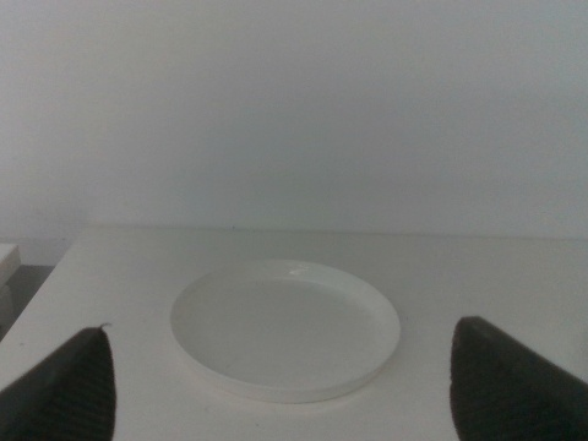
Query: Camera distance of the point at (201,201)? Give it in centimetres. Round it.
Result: ~64 cm.
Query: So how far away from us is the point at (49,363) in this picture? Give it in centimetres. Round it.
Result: ~10 cm.
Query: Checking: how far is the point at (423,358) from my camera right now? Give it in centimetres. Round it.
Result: ~45 cm.
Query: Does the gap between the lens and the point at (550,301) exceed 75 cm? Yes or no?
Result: No.
